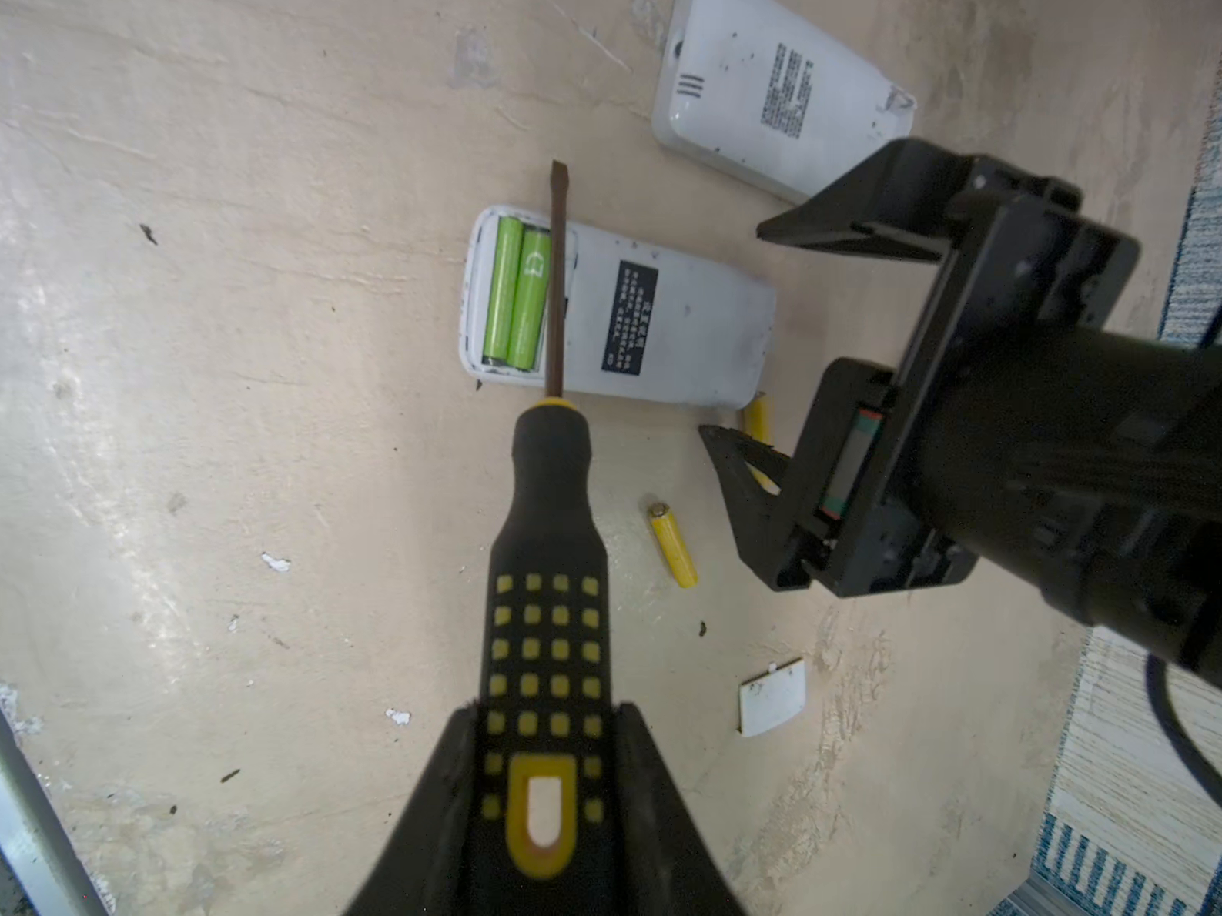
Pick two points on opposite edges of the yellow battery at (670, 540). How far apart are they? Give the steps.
Real size ≈ 4.4 cm
Edges: (655, 503), (689, 587)
Size in the image = √((689 - 655)² + (587 - 503)²) = 91 px
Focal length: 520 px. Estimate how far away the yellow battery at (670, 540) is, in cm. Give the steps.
Distance = focal length × real size / size in the image = 520 × 4.4 / 91 = 25.1 cm
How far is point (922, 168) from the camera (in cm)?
13.7
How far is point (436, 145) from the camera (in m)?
0.170
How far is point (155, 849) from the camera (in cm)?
18.6
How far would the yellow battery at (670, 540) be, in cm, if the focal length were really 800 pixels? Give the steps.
Distance = focal length × real size / size in the image = 800 × 4.4 / 91 = 38.7 cm
